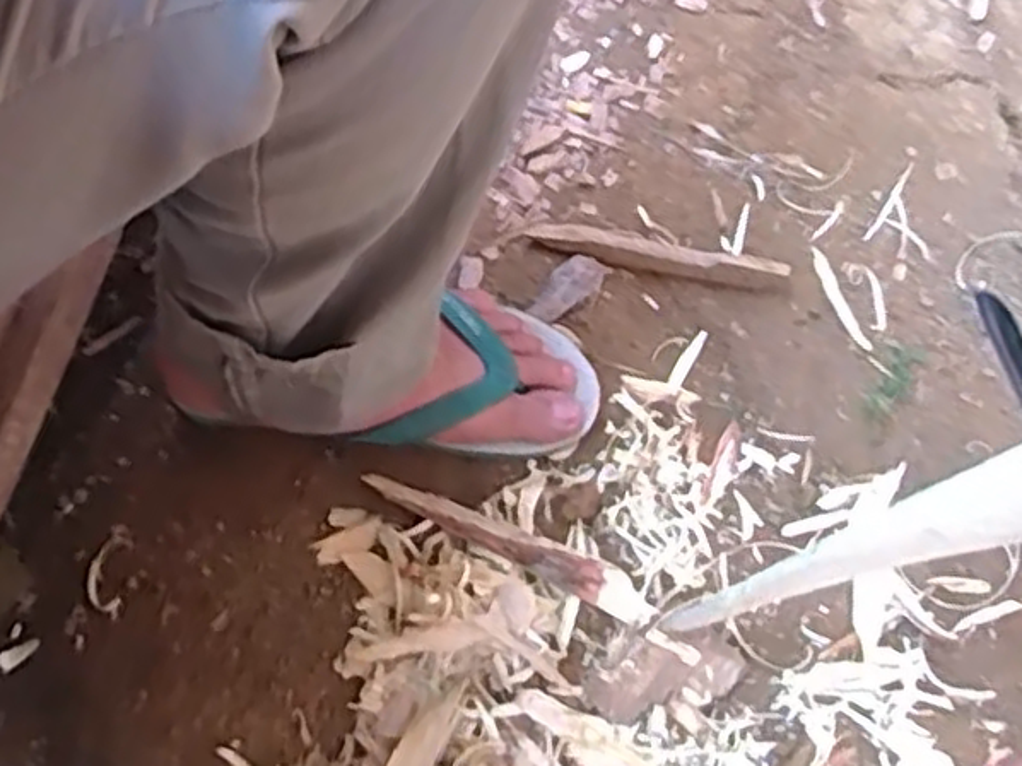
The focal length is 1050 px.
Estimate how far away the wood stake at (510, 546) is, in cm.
60.2
